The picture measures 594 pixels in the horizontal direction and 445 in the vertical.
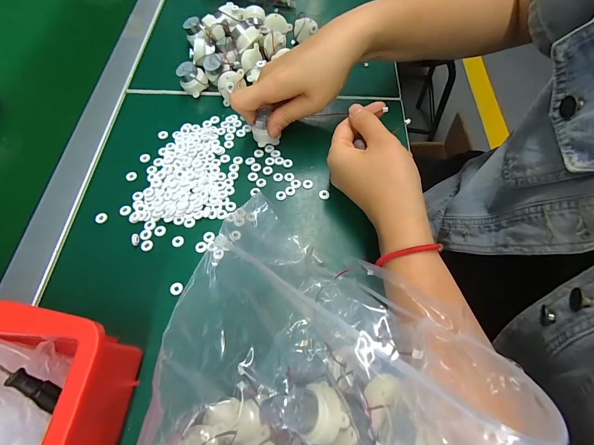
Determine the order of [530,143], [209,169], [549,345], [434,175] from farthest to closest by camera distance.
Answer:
[434,175] → [209,169] → [530,143] → [549,345]

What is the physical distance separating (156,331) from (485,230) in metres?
0.344

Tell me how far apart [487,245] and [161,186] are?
346 mm

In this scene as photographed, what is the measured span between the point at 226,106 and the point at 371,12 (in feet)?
0.614

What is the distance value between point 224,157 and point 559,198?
30.5cm

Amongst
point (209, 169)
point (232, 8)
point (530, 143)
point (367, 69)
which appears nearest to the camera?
point (530, 143)

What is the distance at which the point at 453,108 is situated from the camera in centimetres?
107.2

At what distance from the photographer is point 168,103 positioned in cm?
37.3

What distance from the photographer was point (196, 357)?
5.79 inches

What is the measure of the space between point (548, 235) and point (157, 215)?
343mm

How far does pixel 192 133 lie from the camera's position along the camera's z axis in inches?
13.46

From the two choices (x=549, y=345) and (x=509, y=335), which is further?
(x=509, y=335)

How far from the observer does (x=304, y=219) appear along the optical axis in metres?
0.300

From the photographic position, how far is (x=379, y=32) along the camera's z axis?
281 millimetres

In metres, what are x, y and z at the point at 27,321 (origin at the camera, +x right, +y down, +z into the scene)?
(-0.157, 0.058, 0.173)

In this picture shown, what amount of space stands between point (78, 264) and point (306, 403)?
237 mm

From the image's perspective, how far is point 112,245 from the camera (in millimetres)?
284

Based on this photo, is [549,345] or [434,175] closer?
[549,345]

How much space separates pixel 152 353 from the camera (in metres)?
0.243

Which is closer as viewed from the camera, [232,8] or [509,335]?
[509,335]

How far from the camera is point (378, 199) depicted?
0.237m

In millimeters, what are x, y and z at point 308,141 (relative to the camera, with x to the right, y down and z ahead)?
(14, -95, 349)

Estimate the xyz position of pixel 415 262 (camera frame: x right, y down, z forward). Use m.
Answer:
(0.083, 0.028, 0.207)
